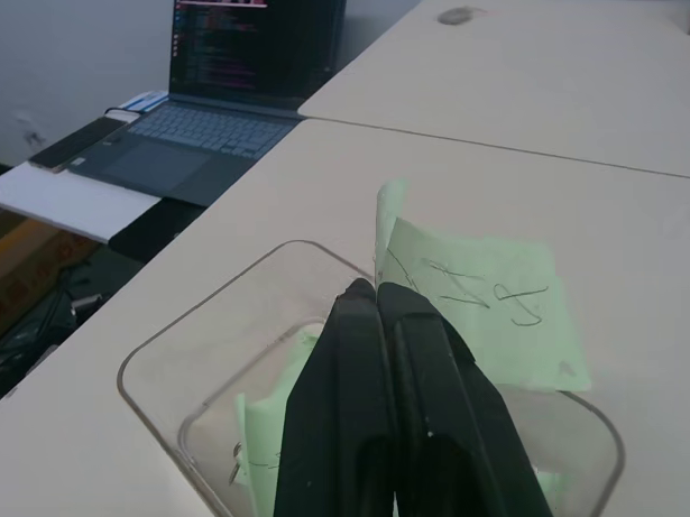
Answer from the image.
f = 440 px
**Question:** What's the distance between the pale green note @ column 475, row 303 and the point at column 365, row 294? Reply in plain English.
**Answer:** Somewhere around 0.043 m.

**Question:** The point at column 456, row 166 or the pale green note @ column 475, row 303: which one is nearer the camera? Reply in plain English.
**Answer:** The closer one is the pale green note @ column 475, row 303.

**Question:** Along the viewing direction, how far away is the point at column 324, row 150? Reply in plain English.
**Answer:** Roughly 0.386 m from the viewpoint.

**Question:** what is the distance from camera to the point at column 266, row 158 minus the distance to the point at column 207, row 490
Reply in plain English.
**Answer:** The gap is 0.213 m.

